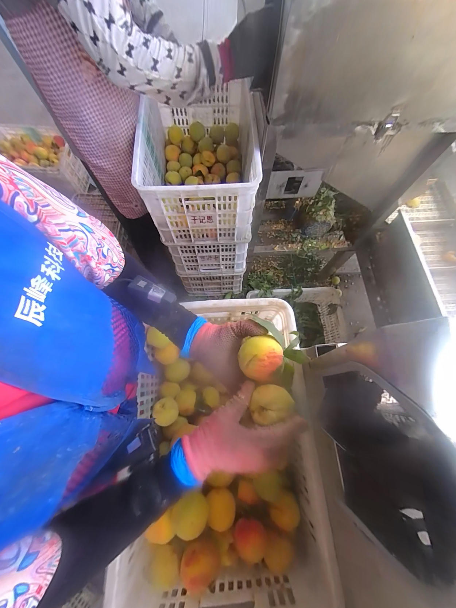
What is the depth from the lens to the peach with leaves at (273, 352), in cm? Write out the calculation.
Edge pixels: (244, 338), (307, 362)
True size across the line of sight ≈ 10.5 cm
Size in the image = sqrt((307 - 244)^2 + (362 - 338)^2) = 67 px
Focal length ≈ 220 px
Distance from the camera = focal length * true size / size in the image = 220 * 10.5 / 67 = 34.5 cm
